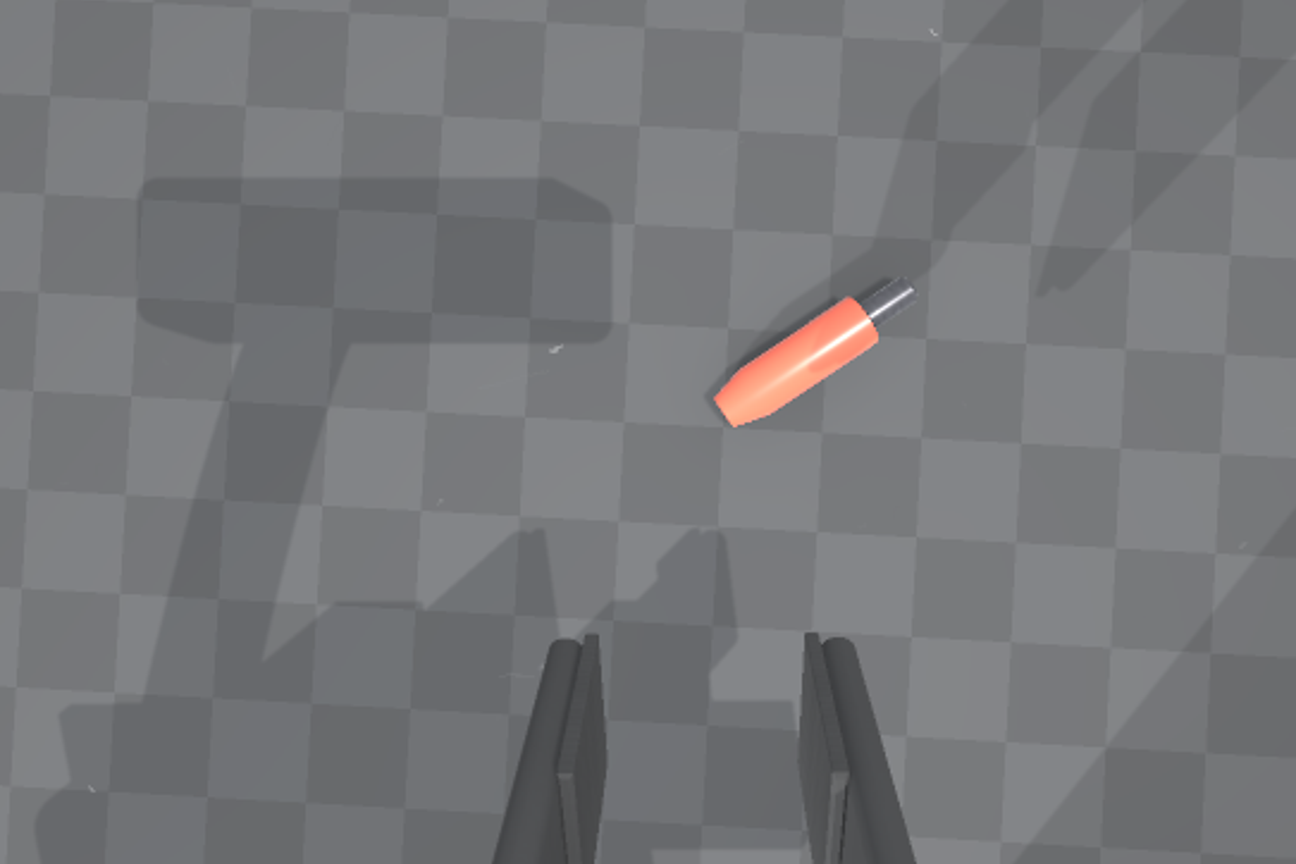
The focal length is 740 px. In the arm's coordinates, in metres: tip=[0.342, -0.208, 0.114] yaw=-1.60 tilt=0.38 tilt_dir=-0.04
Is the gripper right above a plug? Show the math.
Plug: pixel (810, 354)
Spot straight below the gripper: (701, 604)
Error right in the picture ≈ 0.021 m
Error up in the picture ≈ 0.049 m
Picture right, in the arm's axes = (cos(yaw), sin(yaw)) = (cos(-1.60), sin(-1.60)) = (-0.029, -1.000)
Picture up, in the arm's axes = (-sin(yaw), cos(yaw)) = (1.000, -0.029)
Move = error right · picture right + error up · picture up = 0.021 · (-0.029, -1.000) + 0.049 · (1.000, -0.029) = (0.048, -0.022) m
Goal = tip + move = (0.342, -0.208) + (0.048, -0.022) = (0.390, -0.230) m
Length of the move = √(0.048² + (-0.022)²) = 0.053 m
Lined up (within 0.02 m)? 0.053 ≥ 0.02, so no
